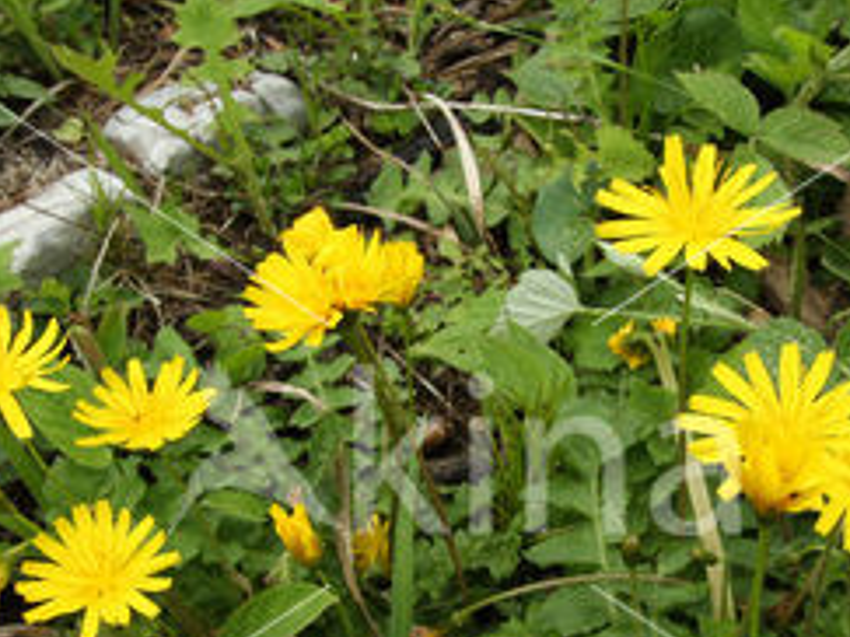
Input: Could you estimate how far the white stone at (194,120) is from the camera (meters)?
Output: About 0.402 m from the camera.
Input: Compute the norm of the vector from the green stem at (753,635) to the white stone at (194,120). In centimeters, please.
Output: The distance is about 24.1 cm.
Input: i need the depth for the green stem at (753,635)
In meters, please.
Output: It's 0.249 m away.
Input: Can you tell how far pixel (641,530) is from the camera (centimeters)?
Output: 30.6 cm or so.
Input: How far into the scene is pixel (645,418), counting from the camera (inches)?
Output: I'd say 12.4 in.
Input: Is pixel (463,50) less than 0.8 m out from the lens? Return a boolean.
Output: true
